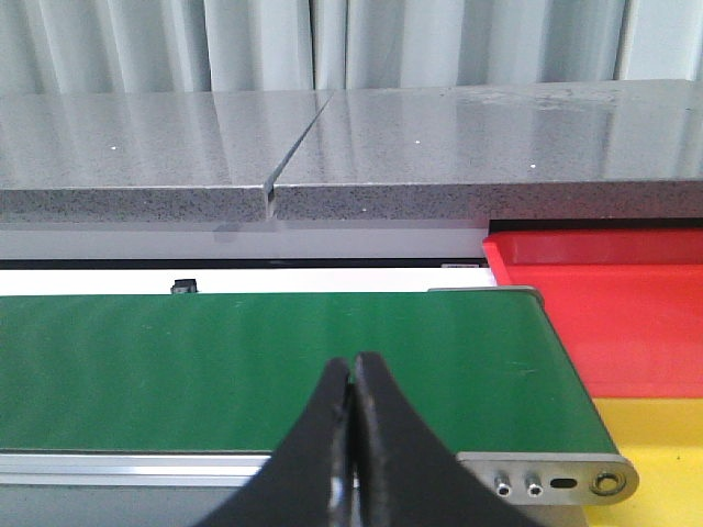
[request] you're the gripper. is the yellow tray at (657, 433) less than 60cm from your fingertips?
[reply] yes
